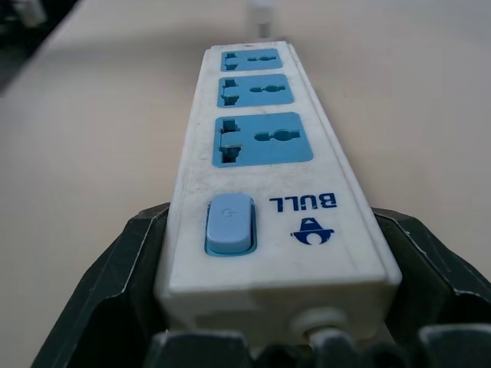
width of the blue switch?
11mm
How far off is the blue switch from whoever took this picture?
71mm
